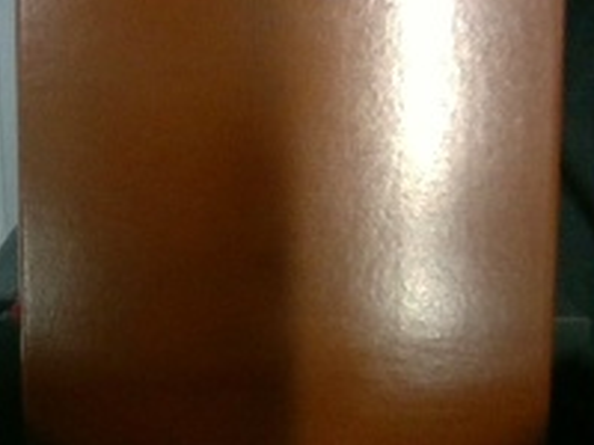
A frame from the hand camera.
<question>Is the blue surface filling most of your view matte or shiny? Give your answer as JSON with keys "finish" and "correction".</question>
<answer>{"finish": "shiny", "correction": "The surface is brown, not blue."}</answer>
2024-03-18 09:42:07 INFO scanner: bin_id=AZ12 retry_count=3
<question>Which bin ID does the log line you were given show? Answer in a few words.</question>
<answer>Bin ID AZ12</answer>
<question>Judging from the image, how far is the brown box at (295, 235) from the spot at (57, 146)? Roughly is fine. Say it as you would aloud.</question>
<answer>one inch</answer>
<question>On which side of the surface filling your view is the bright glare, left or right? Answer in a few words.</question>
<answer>On the right side</answer>
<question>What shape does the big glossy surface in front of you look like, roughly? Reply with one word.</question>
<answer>Rectangular</answer>
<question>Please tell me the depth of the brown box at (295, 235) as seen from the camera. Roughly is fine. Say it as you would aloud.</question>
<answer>three inches</answer>
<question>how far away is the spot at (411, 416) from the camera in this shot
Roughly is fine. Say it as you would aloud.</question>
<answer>three inches</answer>
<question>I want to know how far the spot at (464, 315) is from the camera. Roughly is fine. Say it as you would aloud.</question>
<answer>three inches</answer>
